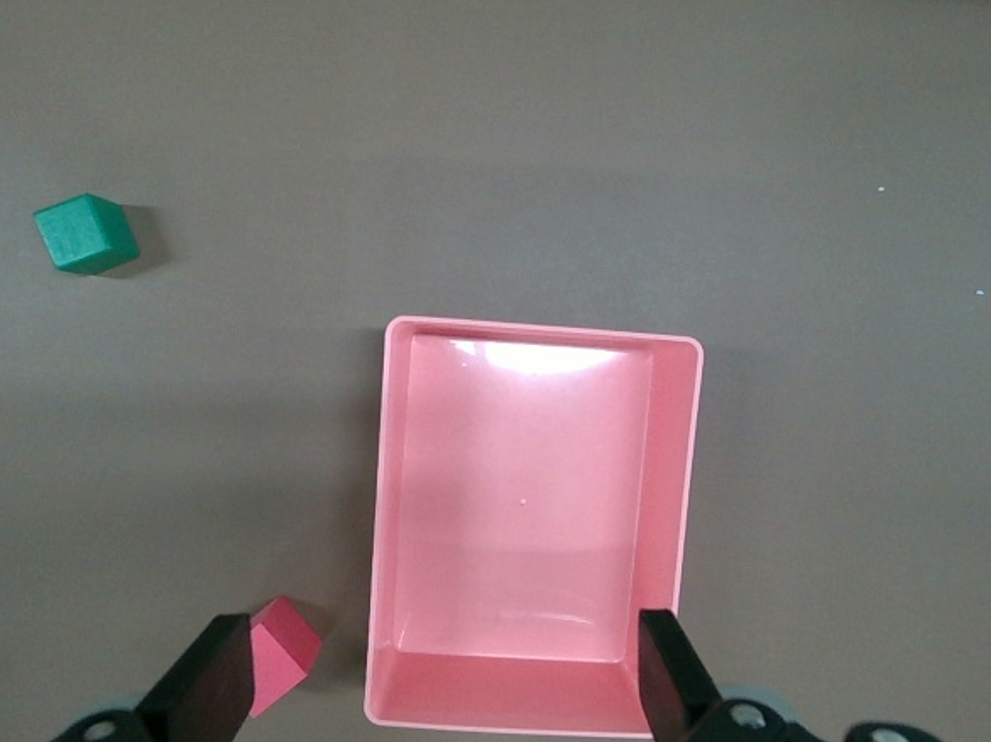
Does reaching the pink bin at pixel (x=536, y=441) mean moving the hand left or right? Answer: right
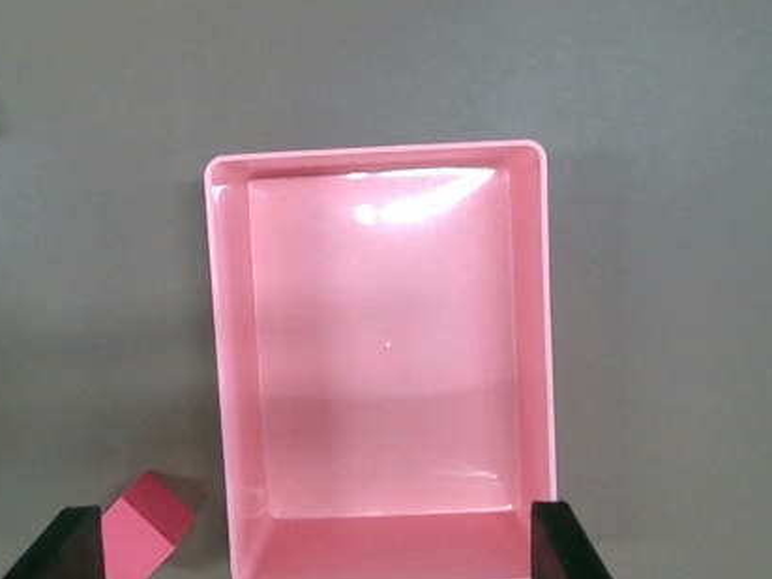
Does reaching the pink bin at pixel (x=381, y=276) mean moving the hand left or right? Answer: right
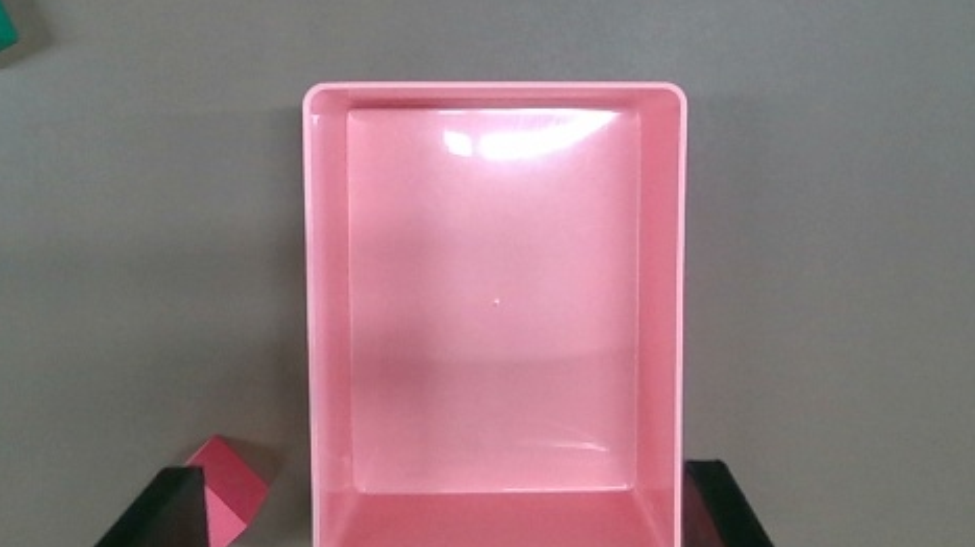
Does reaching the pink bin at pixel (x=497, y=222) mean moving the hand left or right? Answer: right
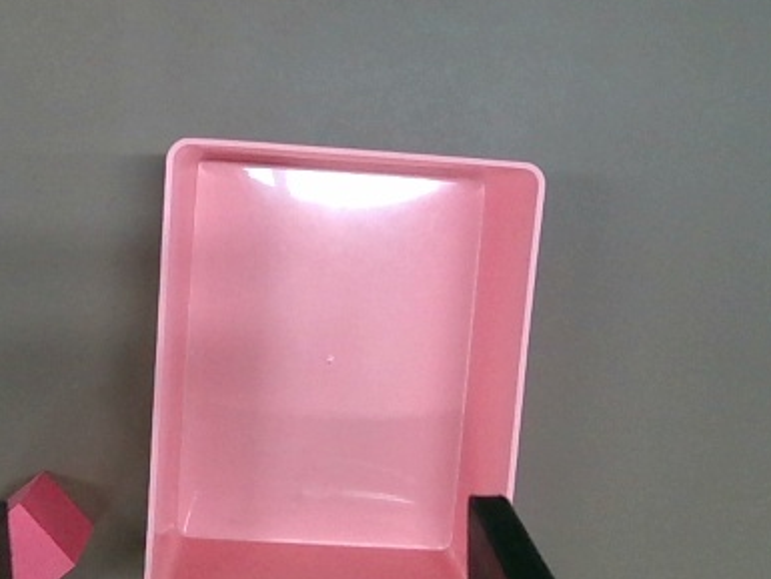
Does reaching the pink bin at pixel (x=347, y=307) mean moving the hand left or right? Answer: right
